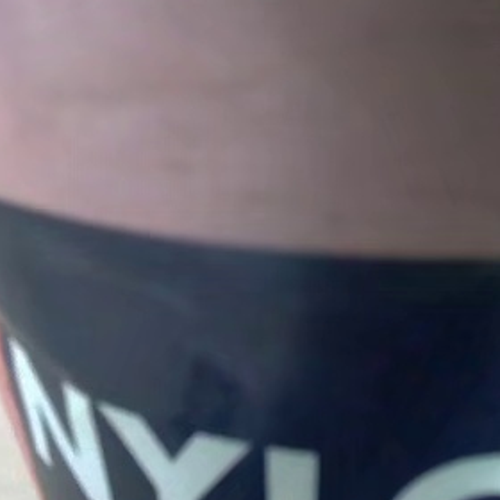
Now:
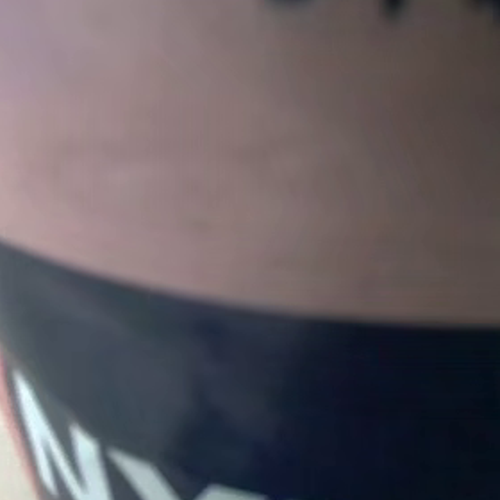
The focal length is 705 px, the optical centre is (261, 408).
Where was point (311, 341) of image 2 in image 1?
moved
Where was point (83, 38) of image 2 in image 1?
out of view
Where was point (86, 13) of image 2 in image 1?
out of view
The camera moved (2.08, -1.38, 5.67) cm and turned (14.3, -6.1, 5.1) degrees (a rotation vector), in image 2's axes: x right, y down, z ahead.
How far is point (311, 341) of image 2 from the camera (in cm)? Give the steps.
Same point in image 1: it moved, so can't triangulate
Depth ≈ 4.2 cm
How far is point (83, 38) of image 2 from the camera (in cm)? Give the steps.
Same point in image 1: out of view, so can't triangulate
Depth ≈ 3.7 cm
